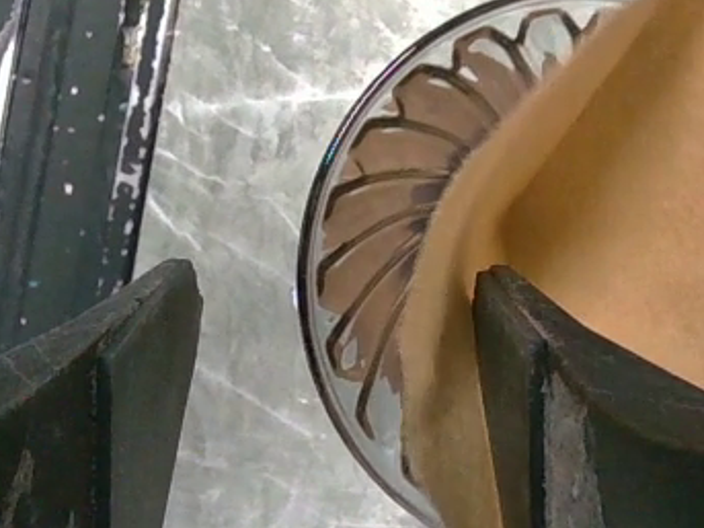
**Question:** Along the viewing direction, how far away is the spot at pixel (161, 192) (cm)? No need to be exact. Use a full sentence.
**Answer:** Relative to the camera, the spot at pixel (161, 192) sits at a depth of 34 cm.

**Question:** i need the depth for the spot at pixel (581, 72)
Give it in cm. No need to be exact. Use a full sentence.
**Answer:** From where the picture was taken, the spot at pixel (581, 72) is about 14 cm away.

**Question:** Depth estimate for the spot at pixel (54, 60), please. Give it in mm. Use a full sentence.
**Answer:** From the viewpoint of this photo, the spot at pixel (54, 60) is 335 mm away.

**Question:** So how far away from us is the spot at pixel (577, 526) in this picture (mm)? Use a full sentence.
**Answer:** The estimated depth of the spot at pixel (577, 526) from the camera is 83 mm.

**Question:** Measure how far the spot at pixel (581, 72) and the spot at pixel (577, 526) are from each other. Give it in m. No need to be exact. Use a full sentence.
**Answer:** The vector from the spot at pixel (581, 72) to the spot at pixel (577, 526) has a length of 0.09 m.

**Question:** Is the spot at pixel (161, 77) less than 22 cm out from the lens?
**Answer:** no

